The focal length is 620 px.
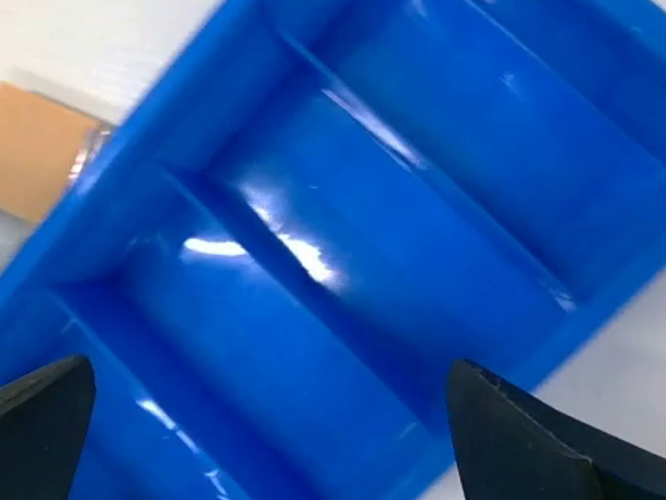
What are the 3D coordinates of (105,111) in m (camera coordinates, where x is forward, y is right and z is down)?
(0.355, -0.132, -0.080)

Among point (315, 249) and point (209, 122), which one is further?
point (315, 249)

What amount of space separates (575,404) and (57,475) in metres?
0.265

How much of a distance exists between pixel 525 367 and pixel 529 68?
0.158 m

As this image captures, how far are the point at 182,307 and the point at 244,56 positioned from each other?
0.459 feet

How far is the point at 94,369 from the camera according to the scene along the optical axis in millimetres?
349

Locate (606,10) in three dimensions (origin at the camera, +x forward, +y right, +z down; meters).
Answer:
(0.242, 0.101, -0.088)

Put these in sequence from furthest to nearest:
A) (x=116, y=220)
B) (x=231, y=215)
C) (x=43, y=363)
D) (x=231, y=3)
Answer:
(x=43, y=363)
(x=231, y=215)
(x=116, y=220)
(x=231, y=3)

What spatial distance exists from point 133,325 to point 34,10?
198mm

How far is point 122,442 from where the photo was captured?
0.346 meters

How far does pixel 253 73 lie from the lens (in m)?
0.306

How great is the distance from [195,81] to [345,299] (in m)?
0.134

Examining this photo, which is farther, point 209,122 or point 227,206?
point 227,206

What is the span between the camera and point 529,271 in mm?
304

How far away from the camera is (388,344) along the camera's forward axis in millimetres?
326

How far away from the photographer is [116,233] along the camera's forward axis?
31.3 cm

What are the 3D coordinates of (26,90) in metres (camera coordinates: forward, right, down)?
(0.342, -0.172, -0.089)

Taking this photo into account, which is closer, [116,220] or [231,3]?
[231,3]

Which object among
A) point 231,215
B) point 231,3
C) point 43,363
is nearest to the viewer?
point 231,3

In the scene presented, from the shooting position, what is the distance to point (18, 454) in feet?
0.342

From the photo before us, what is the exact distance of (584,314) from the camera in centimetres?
23.7

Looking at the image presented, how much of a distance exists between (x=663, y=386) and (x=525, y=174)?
12.4 cm

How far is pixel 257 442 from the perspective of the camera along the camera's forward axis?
1.073 ft
